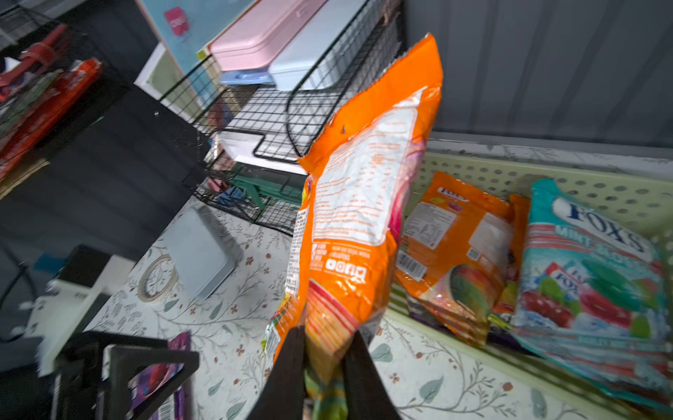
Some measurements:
I want to know how far point column 369, row 136 is from the camera. Measure in centimeters. Leave out the unit. 11.0
Which is nearer in depth, the orange candy bag at column 364, row 203 or the basket at column 484, row 174? orange candy bag
Of the teal bag at column 590, row 262 and point column 394, row 326, which sits deeper in the scene? point column 394, row 326
Looking at this photo, what's the depth of point column 208, row 296? Measure in centimeters. Leave out the unit. 41.9
